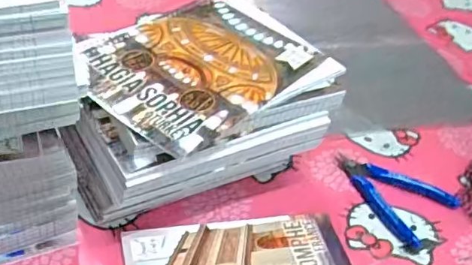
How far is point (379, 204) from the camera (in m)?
0.52
